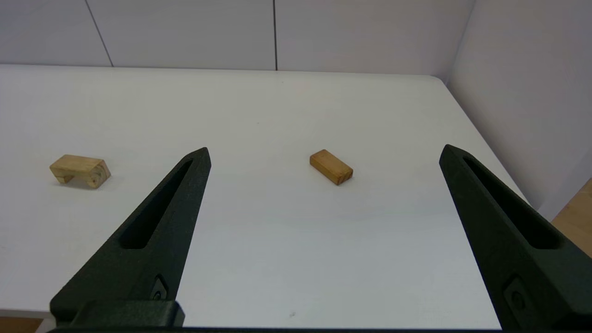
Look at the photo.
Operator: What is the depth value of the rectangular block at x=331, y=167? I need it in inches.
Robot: About 17.0 inches from the camera.
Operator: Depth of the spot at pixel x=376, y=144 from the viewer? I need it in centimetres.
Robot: Its depth is about 50.7 centimetres.
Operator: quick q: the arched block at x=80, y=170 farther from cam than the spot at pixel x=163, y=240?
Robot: yes
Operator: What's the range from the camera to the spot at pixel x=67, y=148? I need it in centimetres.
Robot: The spot at pixel x=67, y=148 sits about 49.3 centimetres away.
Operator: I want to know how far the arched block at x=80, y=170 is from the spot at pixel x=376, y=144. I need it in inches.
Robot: Close to 17.6 inches.
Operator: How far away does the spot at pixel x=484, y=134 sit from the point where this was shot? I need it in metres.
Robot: About 0.562 metres from the camera.
